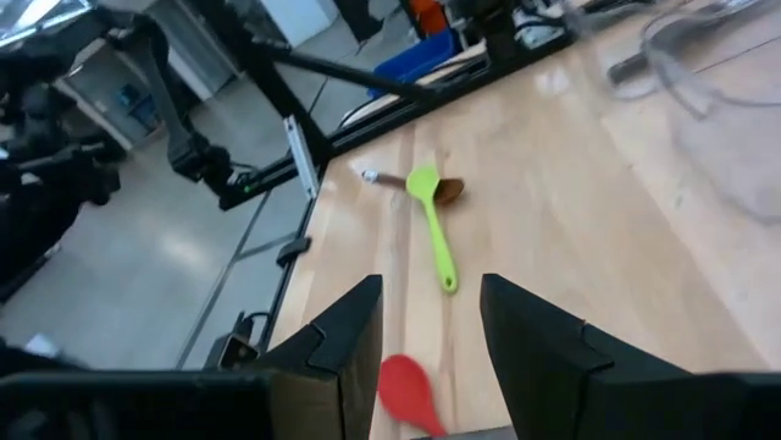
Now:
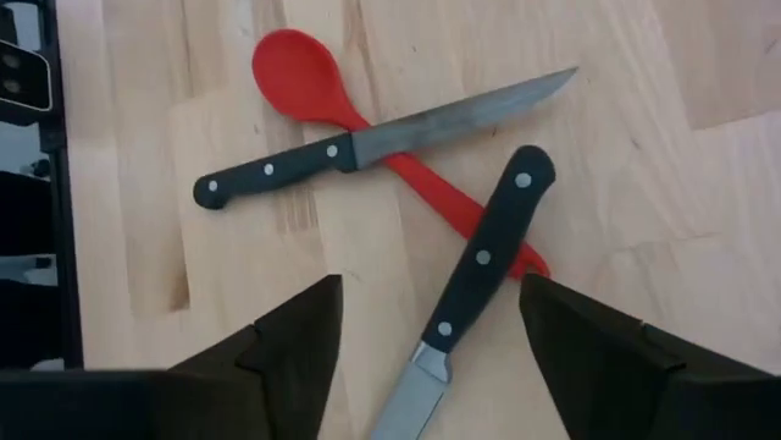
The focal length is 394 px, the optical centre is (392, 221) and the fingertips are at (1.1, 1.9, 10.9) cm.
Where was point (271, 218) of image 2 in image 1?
out of view
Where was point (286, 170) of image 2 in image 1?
out of view
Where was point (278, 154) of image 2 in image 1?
out of view
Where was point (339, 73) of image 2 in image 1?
[433, 396]
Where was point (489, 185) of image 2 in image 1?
out of view
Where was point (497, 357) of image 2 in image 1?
out of view
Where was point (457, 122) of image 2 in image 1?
out of view
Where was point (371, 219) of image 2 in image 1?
out of view
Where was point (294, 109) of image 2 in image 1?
[397, 411]
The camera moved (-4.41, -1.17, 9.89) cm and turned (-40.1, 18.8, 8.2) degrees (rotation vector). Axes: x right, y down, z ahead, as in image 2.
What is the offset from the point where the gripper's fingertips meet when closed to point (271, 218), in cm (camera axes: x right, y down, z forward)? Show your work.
Match in image 1: out of view, so can't triangulate
Depth by eye ≈ 23.3 cm
Right of the camera = (x − centre x) × depth ÷ focal length = (271 − 392) × 23.3 ÷ 394 = -7.2 cm
Down from the camera = (y − centre y) × depth ÷ focal length = (218 − 221) × 23.3 ÷ 394 = -0.2 cm
From the fingertips = (right, down, depth) − fingertips = (-7.2, -0.2, 23.3) − (1.1, 1.9, 10.9) = (-8.3, -2.1, 12.4) cm
Would the fingertips close on that exact spot? no
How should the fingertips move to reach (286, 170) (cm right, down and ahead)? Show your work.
Match in image 1: out of view, so can't triangulate
Depth by eye ≈ 21.3 cm
Right of the camera = (x − centre x) × depth ÷ focal length = (286 − 392) × 21.3 ÷ 394 = -5.7 cm
Down from the camera = (y − centre y) × depth ÷ focal length = (170 − 221) × 21.3 ÷ 394 = -2.8 cm
From the fingertips = (right, down, depth) − fingertips = (-5.7, -2.8, 21.3) − (1.1, 1.9, 10.9) = (-6.8, -4.7, 10.4) cm
Would the fingertips close on that exact spot? no
